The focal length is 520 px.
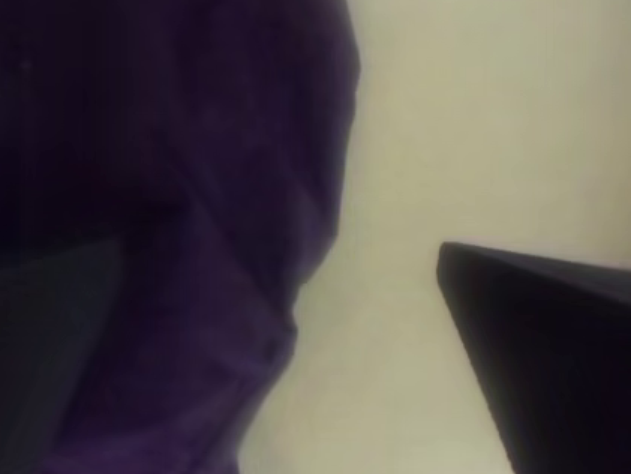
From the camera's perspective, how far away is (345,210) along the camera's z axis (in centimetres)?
19.7

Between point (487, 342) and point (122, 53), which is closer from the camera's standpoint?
point (487, 342)

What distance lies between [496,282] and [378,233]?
11.4 cm

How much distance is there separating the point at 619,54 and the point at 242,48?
7.04 inches

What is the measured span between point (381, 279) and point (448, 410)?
5.6 centimetres

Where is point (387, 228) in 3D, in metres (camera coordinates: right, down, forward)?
(0.028, -0.003, 0.200)

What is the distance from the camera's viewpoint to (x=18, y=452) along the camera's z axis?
71mm

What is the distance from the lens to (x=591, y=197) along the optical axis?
0.190 meters

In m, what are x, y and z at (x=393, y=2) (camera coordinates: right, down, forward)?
(0.040, -0.114, 0.234)

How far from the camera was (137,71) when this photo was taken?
0.629 ft

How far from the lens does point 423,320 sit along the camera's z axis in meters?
0.188

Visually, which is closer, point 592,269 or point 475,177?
point 592,269

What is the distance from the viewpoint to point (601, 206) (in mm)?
188

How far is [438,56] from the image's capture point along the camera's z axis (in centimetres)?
22.0

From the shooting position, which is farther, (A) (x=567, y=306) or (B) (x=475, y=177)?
(B) (x=475, y=177)

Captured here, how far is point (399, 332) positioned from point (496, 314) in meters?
0.103

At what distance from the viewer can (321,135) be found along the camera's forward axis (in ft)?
0.619

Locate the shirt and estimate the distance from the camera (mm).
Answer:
[117, 81], 193 mm
